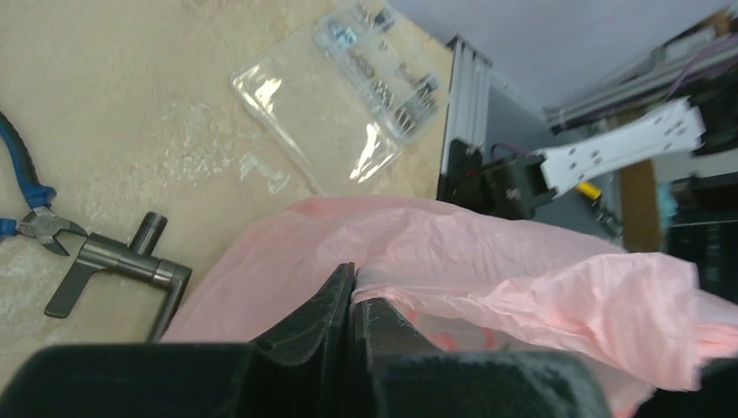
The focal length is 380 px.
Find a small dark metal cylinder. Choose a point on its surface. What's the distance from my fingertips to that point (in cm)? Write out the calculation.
Where the fingertips would meet: at (354, 273), depth ≈ 14.8 cm
Small dark metal cylinder: at (152, 226), depth ≈ 34.4 cm
Forward = object depth − fingertip depth = 34.4 − 14.8 = 19.6 cm
Right of the fingertips ≈ -19.8 cm
Down from the fingertips ≈ -1.1 cm
Total distance = √(forward² + right² + down²) = √(19.6² + (-19.8)² + (-1.1)²) = 27.9 cm
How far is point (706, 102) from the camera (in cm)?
45.8
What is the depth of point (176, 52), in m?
0.401
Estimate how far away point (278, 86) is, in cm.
46.3
